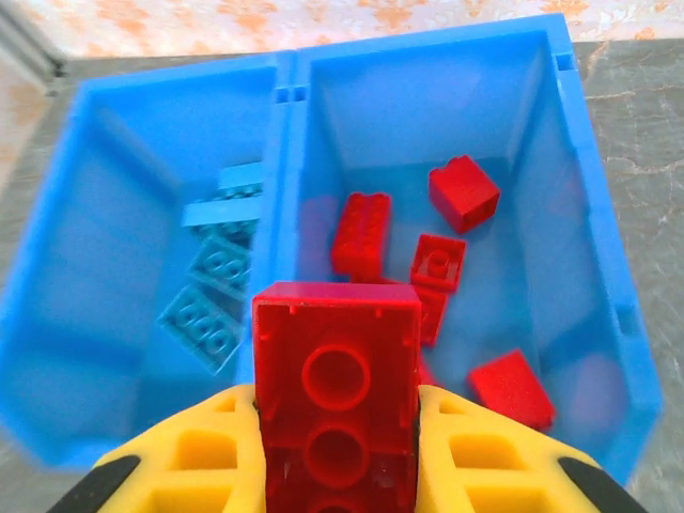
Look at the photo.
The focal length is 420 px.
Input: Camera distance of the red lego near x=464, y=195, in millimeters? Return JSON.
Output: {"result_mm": 280}
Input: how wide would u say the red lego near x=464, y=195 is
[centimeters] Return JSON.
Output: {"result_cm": 4.0}
